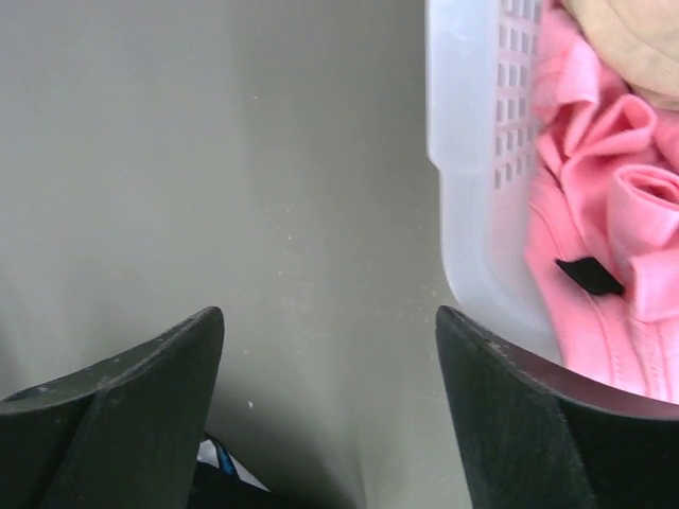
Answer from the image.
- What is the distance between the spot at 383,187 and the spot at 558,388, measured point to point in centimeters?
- Estimated: 16.9 cm.
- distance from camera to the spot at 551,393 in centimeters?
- It's roughly 7.6 cm from the lens.
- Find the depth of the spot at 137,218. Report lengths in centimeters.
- Roughly 31.2 cm from the viewpoint.
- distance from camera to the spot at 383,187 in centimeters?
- Maybe 23.5 cm.
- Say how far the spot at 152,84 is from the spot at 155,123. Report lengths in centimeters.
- Best guess: 2.4 cm.
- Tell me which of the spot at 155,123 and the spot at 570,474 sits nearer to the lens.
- The spot at 570,474 is the nearer one.
